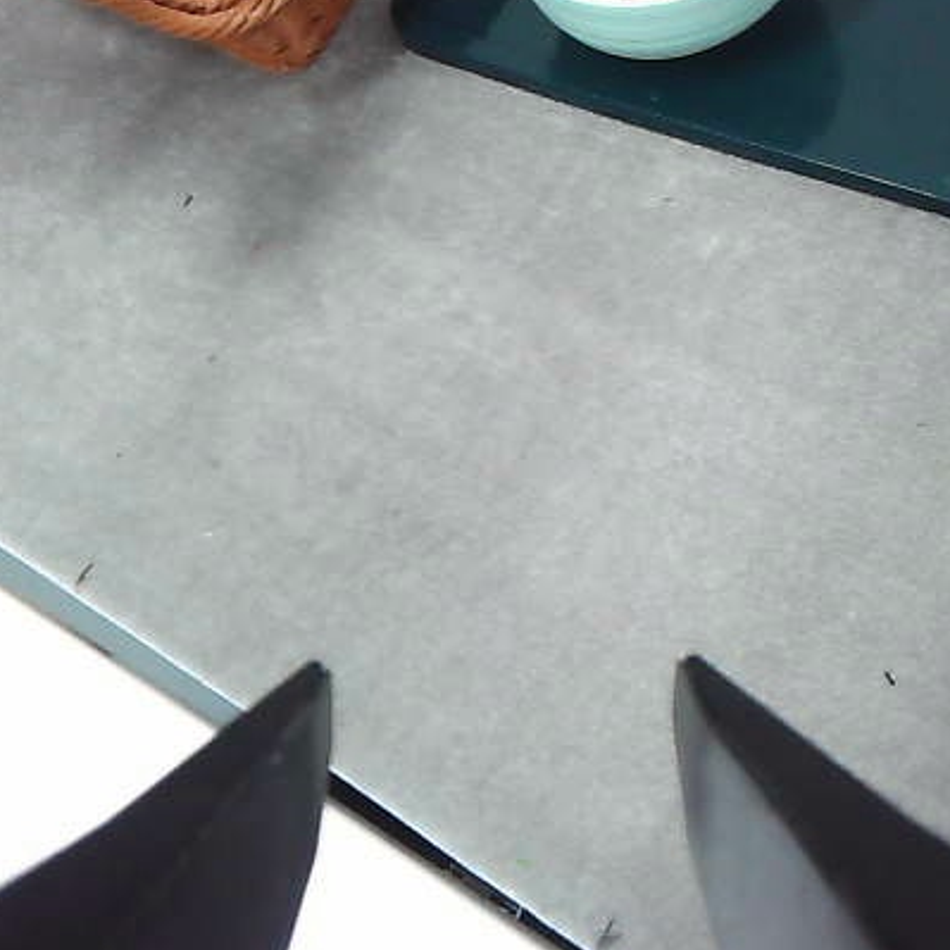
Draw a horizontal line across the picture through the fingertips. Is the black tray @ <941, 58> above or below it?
Above
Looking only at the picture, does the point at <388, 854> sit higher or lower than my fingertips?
Lower
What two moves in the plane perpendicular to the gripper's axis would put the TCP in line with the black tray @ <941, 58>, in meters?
Right by 0.152 meters and up by 0.059 meters
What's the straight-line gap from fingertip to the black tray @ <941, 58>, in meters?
Approximately 0.332 meters
